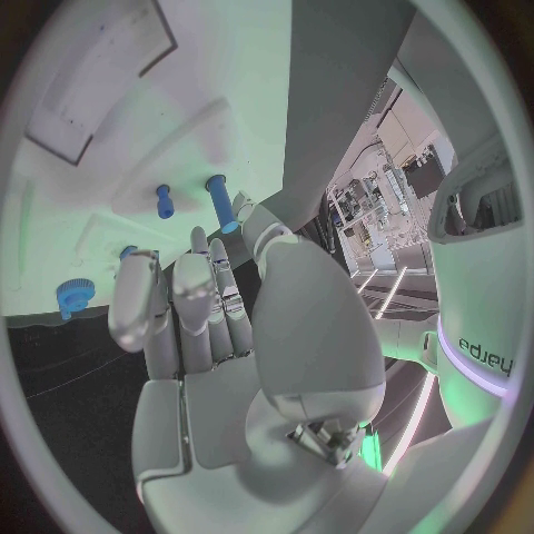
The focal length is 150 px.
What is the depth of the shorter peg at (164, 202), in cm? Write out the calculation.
Real size ~ 2.4 cm
Opposite edges: (161, 185), (167, 218)
Size in the image = sqrt((167 - 161)**2 + (218 - 185)**2) = 34 px
Depth = focal length * real size / size in the image = 150 * 2.4 / 34 = 10.6 cm
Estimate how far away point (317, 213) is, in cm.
60.0
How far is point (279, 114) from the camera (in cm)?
10.5
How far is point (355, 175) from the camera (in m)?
2.091
